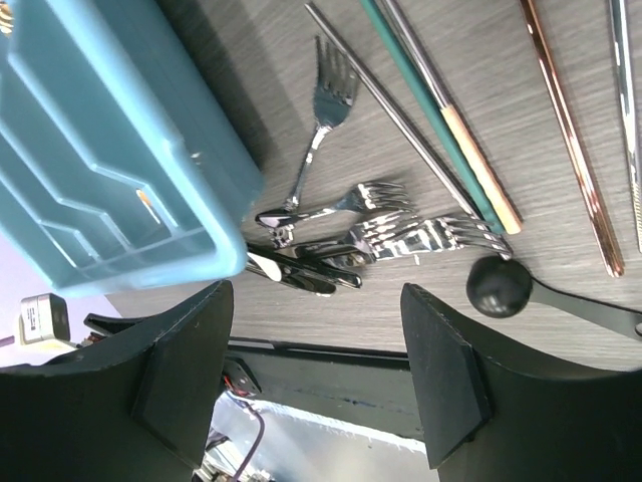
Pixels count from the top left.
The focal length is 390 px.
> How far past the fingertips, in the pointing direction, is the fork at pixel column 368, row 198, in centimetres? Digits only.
11.1
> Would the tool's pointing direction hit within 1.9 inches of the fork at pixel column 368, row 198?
no
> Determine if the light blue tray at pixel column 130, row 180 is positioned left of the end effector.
yes
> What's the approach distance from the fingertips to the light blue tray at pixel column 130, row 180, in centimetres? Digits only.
15.6
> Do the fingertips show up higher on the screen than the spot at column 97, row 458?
yes
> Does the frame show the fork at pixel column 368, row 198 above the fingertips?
yes
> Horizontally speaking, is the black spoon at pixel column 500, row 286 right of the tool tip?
yes
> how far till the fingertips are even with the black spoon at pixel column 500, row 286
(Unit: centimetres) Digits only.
4.5
